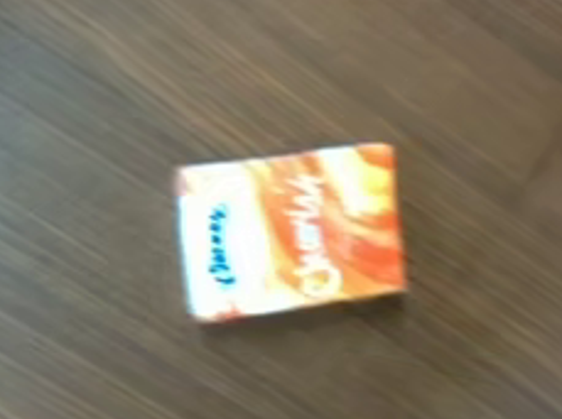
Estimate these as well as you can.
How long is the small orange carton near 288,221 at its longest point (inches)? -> 2.9
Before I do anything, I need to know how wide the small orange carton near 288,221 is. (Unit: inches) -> 2.0
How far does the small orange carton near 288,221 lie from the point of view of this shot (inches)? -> 10.3
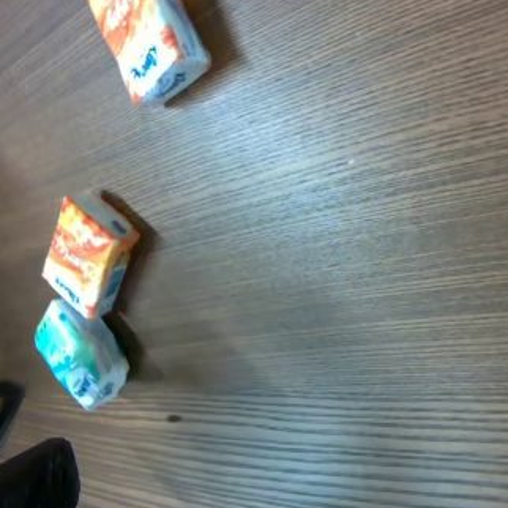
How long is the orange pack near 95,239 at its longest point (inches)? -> 2.9
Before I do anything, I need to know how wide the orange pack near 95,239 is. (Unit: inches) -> 2.1
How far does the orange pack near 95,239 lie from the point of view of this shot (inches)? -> 12.8
